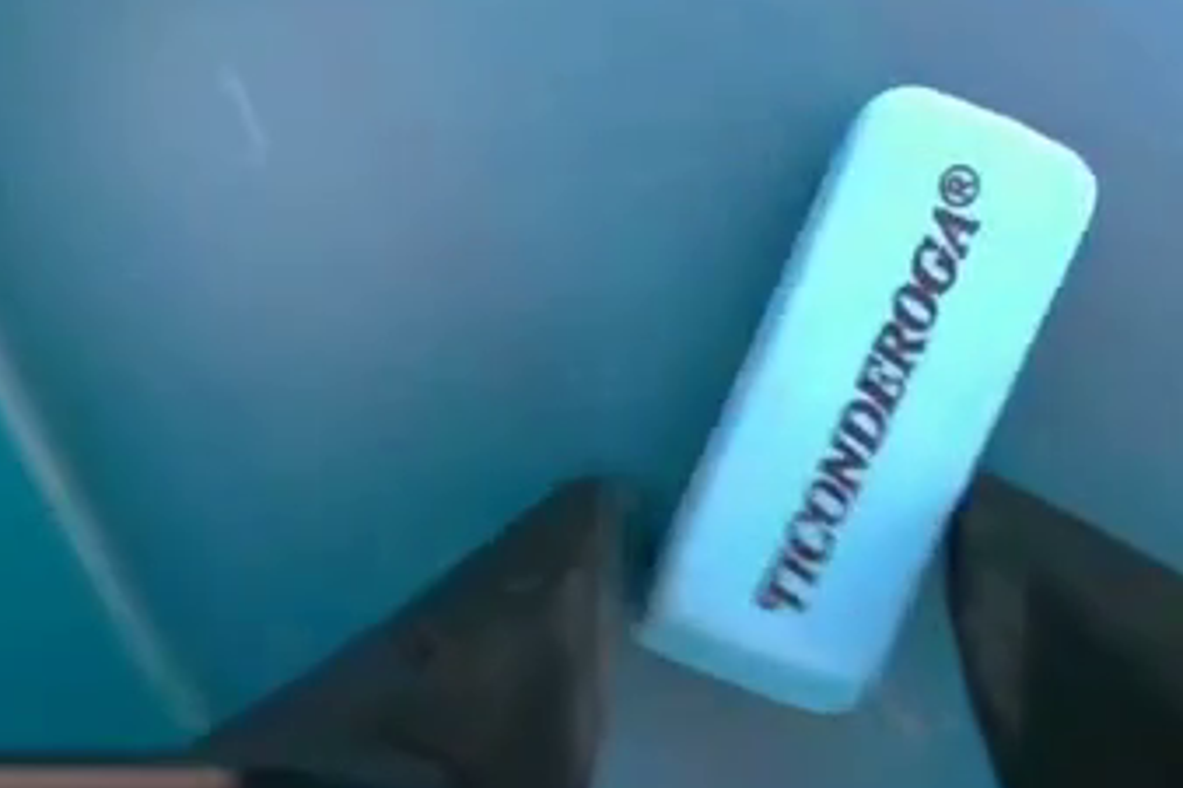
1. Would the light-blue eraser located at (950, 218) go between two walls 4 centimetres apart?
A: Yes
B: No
A: Yes
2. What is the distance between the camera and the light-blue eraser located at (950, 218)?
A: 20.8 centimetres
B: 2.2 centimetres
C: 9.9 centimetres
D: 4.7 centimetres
C: 9.9 centimetres
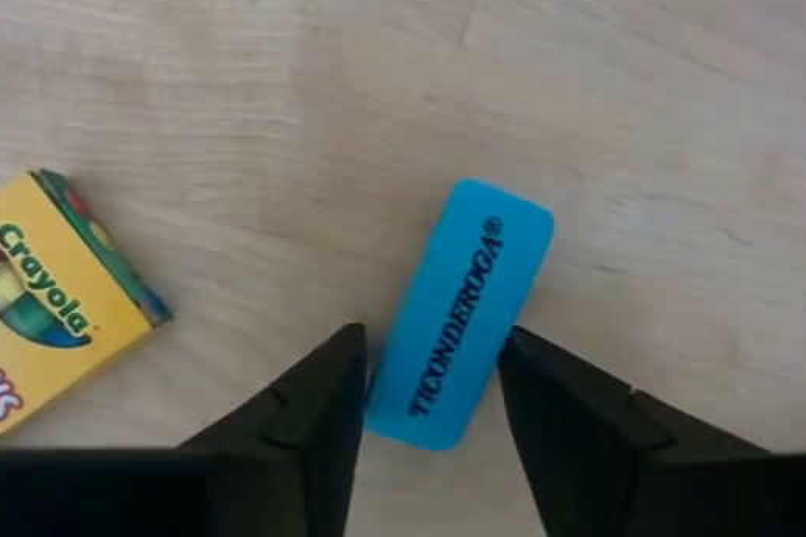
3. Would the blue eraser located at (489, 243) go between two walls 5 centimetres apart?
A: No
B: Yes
B: Yes
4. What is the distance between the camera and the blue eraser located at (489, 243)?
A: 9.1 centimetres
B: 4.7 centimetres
A: 9.1 centimetres
